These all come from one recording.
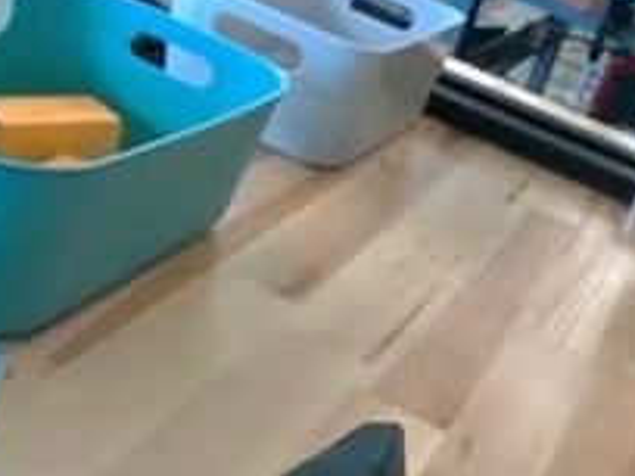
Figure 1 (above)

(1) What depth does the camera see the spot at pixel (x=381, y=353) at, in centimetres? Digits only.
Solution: 45.4
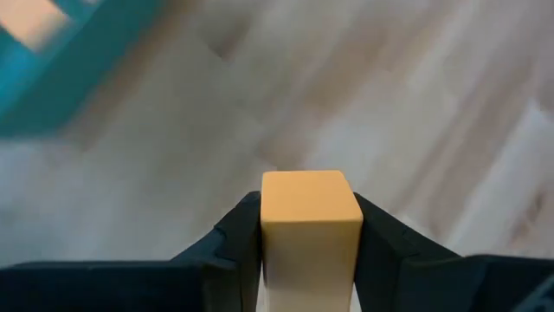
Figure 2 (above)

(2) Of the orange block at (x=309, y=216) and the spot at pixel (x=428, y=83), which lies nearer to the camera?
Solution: orange block at (x=309, y=216)
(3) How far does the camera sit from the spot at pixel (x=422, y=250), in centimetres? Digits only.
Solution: 6.5
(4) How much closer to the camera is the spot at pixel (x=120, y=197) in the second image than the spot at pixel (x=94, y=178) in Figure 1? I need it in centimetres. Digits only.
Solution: 17.1
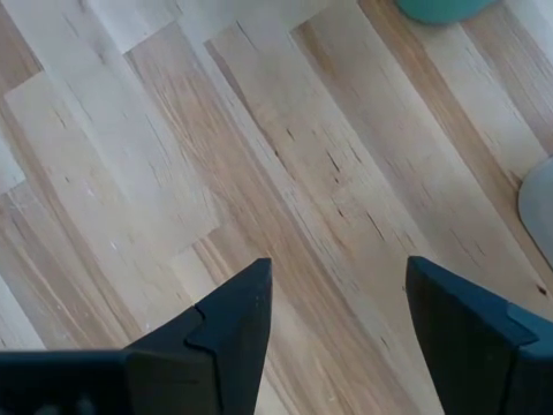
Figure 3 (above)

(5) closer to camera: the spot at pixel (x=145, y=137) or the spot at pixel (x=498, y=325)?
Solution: spot at pixel (x=498, y=325)
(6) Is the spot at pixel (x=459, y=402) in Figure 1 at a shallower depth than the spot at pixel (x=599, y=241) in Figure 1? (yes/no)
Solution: Yes.
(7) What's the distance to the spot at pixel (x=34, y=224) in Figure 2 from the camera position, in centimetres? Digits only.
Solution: 18.9
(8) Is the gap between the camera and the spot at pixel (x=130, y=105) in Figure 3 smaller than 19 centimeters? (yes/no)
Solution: No.
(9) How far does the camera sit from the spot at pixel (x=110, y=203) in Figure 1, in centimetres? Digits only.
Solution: 38.8
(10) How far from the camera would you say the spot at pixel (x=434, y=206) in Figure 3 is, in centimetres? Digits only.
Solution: 21.5
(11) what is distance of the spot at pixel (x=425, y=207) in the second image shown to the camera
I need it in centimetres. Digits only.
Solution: 21.7
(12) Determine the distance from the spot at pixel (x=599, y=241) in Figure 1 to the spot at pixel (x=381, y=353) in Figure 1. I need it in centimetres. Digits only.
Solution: 25.1
